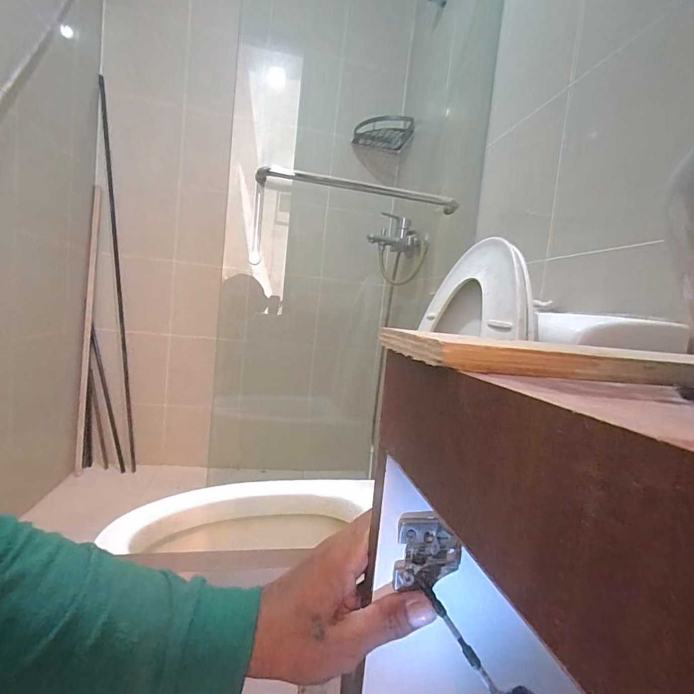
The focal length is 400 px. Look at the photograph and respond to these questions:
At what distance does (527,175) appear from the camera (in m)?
0.929

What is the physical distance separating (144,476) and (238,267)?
0.963 metres

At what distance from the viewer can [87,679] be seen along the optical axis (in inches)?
9.81

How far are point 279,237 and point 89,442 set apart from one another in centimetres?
114.8

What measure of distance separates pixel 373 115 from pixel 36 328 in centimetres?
145.2

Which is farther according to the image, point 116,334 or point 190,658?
point 116,334

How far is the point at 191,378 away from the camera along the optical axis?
5.537ft

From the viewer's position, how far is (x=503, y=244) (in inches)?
21.81

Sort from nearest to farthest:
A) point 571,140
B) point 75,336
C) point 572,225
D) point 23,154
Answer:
point 571,140 → point 572,225 → point 23,154 → point 75,336

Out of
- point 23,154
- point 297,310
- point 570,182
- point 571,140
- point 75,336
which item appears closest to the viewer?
point 571,140

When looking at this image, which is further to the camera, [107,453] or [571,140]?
[107,453]

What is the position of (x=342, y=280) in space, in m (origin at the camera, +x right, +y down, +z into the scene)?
(-0.020, -0.278, 1.671)

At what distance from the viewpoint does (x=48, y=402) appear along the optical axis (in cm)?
154.1

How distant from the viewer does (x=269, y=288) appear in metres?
1.819

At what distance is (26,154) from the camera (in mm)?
1228

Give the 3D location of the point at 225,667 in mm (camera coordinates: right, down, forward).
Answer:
(-80, 212, 265)

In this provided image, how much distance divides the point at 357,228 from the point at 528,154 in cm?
65.4

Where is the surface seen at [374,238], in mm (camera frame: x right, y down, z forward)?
(93, -359, 1327)

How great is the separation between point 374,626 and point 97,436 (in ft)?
5.725

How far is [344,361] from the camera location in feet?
6.196

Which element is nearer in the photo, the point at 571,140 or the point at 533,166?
the point at 571,140

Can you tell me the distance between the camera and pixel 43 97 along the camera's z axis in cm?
121.3

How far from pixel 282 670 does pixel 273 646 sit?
18 mm
